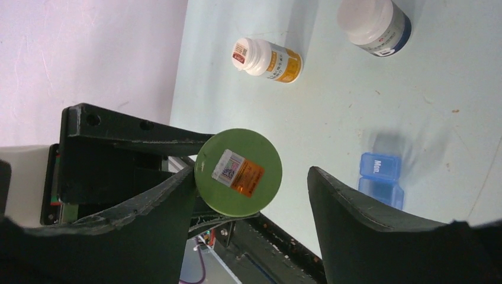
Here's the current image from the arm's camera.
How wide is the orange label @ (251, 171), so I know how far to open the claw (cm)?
1.2 cm
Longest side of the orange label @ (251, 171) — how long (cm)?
1.8 cm
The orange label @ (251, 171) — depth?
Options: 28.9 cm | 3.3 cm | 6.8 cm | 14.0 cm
14.0 cm
